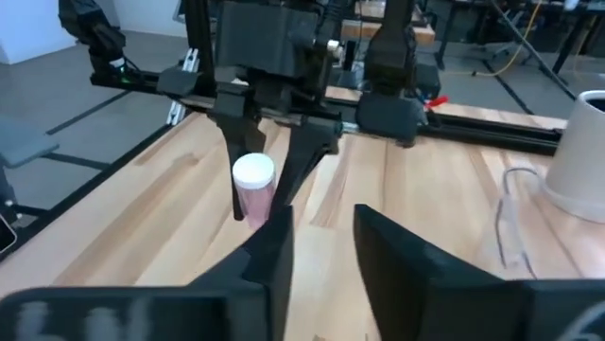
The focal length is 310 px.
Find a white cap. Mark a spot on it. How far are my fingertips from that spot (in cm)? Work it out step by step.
Where the fingertips would meet: at (329, 220), depth ~ 10.9 cm
White cap: at (252, 170), depth ~ 19.7 cm
Forward = object depth - fingertip depth = 19.7 - 10.9 = 8.8 cm
Right of the fingertips ~ -4.1 cm
Down from the fingertips ~ -1.7 cm
Straight-line distance = sqrt(forward**2 + right**2 + down**2) = sqrt(8.8**2 + (-4.1)**2 + (-1.7)**2) = 9.9 cm
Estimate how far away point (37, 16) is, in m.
3.38
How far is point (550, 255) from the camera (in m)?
0.35
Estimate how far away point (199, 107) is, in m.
0.25
